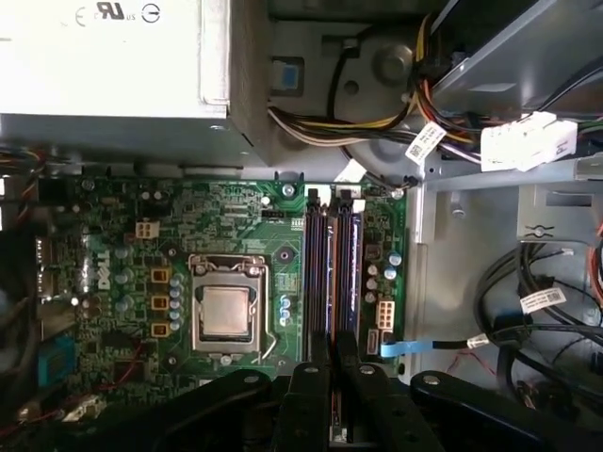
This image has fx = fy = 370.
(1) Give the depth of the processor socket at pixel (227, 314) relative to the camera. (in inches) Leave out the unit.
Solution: 9.8
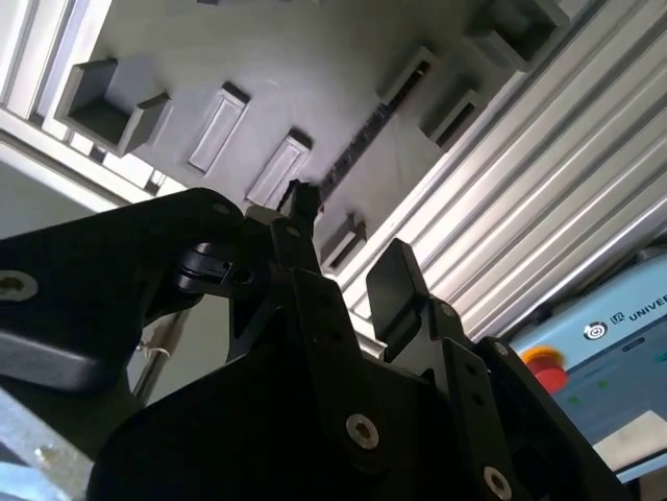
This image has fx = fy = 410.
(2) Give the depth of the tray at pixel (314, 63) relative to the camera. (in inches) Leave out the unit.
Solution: 9.4
